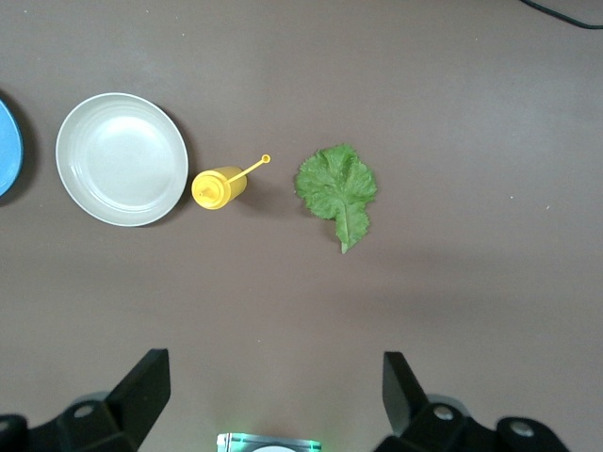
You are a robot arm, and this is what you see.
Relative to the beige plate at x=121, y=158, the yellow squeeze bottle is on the right in the image.
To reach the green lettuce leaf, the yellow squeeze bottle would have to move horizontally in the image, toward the right.
